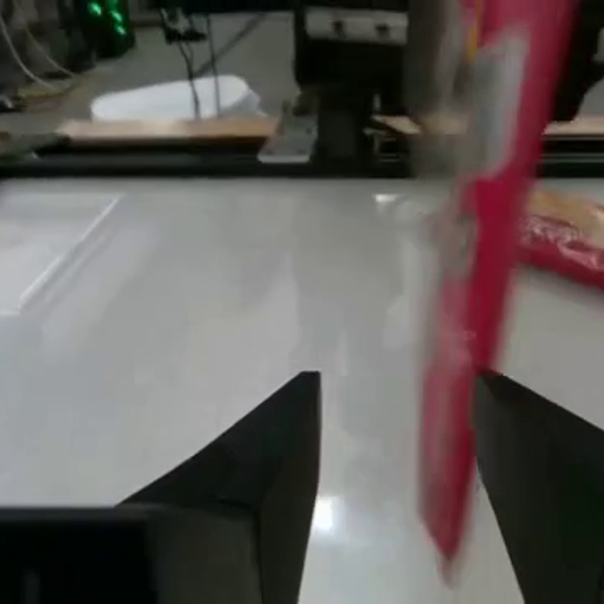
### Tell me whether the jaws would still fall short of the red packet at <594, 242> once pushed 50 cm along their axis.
no

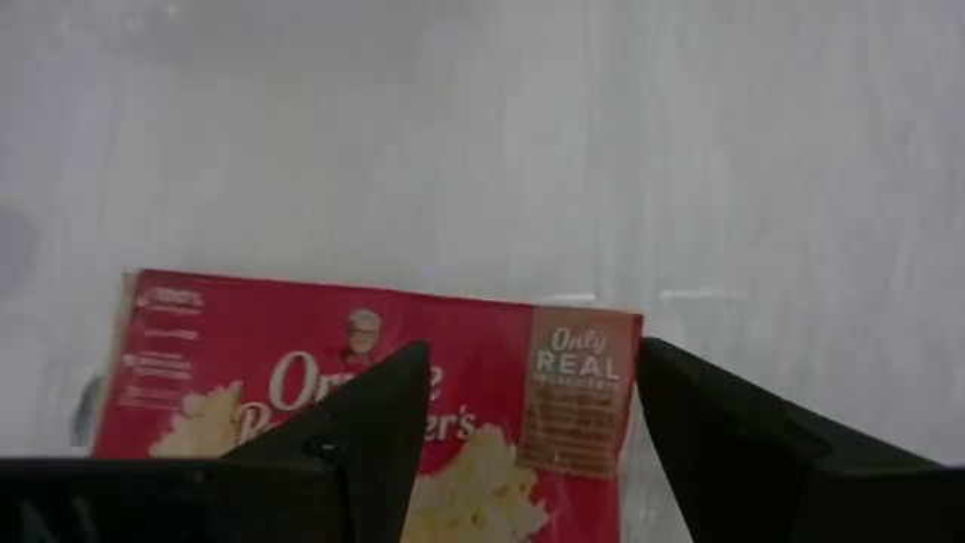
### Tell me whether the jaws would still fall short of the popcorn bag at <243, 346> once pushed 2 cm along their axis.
yes

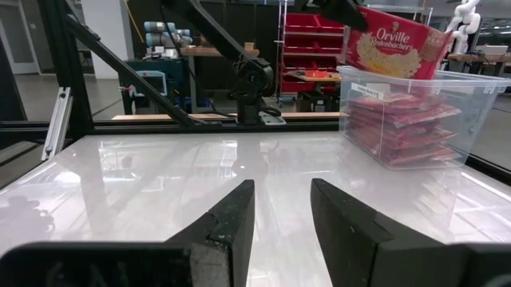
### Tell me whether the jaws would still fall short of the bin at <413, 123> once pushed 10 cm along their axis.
yes

